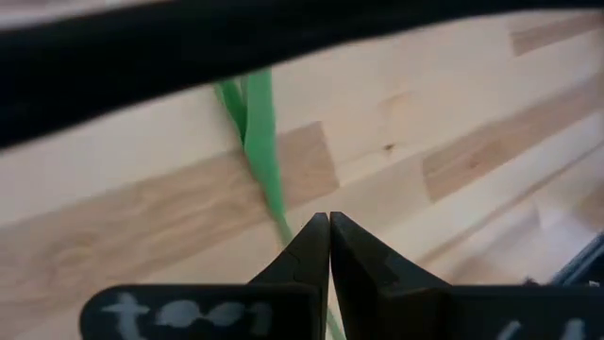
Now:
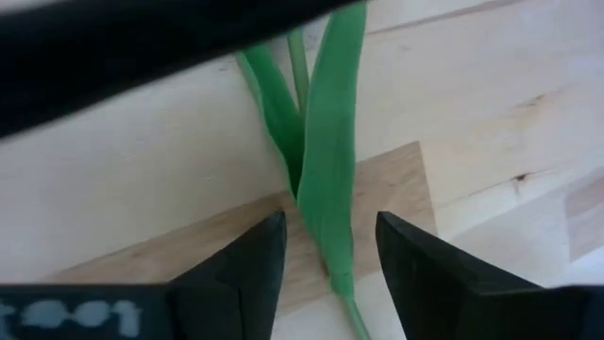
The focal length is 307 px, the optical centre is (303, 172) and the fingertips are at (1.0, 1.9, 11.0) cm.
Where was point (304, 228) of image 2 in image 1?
[249, 175]
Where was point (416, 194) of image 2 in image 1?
[321, 155]
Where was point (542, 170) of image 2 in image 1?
[403, 142]
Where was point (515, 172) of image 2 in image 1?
[385, 142]
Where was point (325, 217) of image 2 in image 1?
[262, 166]
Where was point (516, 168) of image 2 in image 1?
[385, 141]
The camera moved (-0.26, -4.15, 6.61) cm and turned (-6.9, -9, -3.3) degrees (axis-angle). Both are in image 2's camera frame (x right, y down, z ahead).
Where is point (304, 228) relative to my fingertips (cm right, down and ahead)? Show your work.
Match in image 1: (249, 175)
Lens distortion: small
Without the rotation = (249, 175) rotated by (6.9, 9, 3.3) degrees = (299, 136)
Disparity in y = 136 − 228 = -92 px
Pixels from centre = 136 − 172 = -36 px
Depth = (focal length × move down − pixels from centre × move ahead) ÷ disparity = (307 × (-4.15) − (-36) × 6.61) ÷ (-92) = (-1274.05 − (-237.96)) ÷ (-92) = -1036.09 ÷ (-92) = 11.3 cm
Right of the camera = (x − centre x) × depth ÷ focal length = (304 − 303) × 11.3 ÷ 307 = 0.0 cm
Down from the camera = (y − centre y) × depth ÷ focal length = (228 − 172) × 11.3 ÷ 307 = 2.1 cm
Offset = (right, down, depth) − fingertips = (0.0, 2.1, 11.3) − (1.0, 1.9, 11.0) = (-1.0, 0.2, 0.3) cm
If I closed now, would that point be between the fingertips? yes
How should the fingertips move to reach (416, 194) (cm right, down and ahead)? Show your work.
Match in image 1: (321, 155)
Lens distortion: small
Without the rotation = (321, 155) rotated by (6.9, 9, 3.3) degrees = (373, 119)
Disparity in y = 119 − 194 = -75 px
Pixels from centre = 119 − 172 = -53 px
Depth = (focal length × move down − pixels from centre × move ahead) ÷ disparity = (307 × (-4.15) − (-53) × 6.61) ÷ (-75) = (-1274.05 − (-350.33)) ÷ (-75) = -923.72 ÷ (-75) = 12.3 cm
Right of the camera = (x − centre x) × depth ÷ focal length = (416 − 303) × 12.3 ÷ 307 = 4.5 cm
Down from the camera = (y − centre y) × depth ÷ focal length = (194 − 172) × 12.3 ÷ 307 = 0.9 cm
Offset = (right, down, depth) − fingertips = (4.5, 0.9, 12.3) − (1.0, 1.9, 11.0) = (3.5, -1.0, 1.3) cm
If I closed now, would that point be between the fingertips? no
